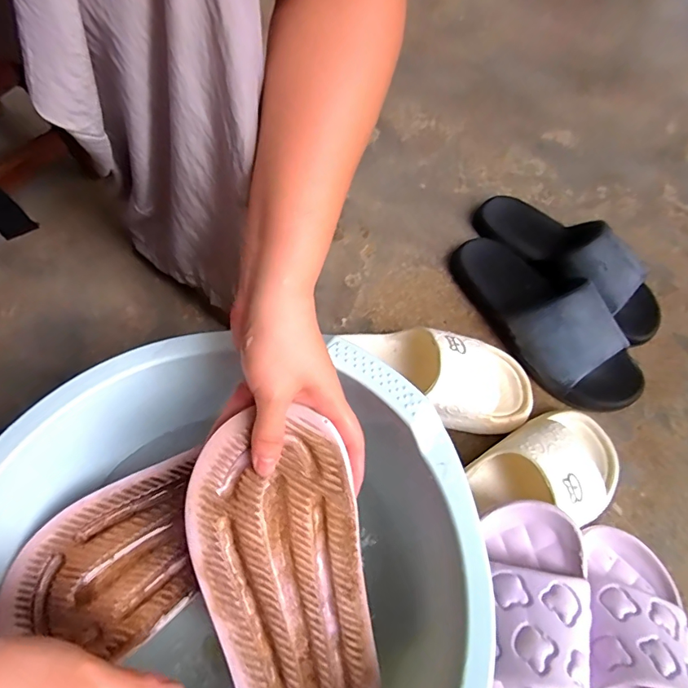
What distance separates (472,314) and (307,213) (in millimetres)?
342

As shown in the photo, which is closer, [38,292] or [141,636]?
[141,636]

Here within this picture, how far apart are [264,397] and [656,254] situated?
2.070 ft

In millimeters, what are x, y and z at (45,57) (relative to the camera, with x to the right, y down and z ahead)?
(-150, -144, 231)

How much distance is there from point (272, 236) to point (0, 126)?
689mm

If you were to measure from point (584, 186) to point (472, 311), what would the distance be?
315 mm

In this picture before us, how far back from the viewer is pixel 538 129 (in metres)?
0.765

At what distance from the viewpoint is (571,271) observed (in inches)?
21.74

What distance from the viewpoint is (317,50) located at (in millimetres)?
283

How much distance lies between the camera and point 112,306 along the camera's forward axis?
551mm

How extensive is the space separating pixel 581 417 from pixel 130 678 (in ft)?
1.492

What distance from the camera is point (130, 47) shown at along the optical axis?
256 millimetres

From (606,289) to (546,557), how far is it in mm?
323

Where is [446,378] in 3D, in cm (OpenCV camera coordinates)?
(10.0, 3.4, 45.2)

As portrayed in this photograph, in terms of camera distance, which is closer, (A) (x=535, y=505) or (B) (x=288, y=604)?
(B) (x=288, y=604)

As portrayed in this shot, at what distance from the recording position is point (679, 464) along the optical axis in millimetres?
496

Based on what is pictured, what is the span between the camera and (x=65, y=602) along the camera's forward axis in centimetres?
32.8

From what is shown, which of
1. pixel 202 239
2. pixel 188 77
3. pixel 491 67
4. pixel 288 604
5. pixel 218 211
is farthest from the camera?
pixel 491 67

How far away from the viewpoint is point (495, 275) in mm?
573

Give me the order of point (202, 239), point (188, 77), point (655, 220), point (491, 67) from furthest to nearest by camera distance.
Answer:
point (491, 67) → point (655, 220) → point (202, 239) → point (188, 77)

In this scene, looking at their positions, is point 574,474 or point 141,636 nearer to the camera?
point 141,636

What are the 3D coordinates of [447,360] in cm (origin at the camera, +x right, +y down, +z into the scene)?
(10.3, 1.7, 45.9)

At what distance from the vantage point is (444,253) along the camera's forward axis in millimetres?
617
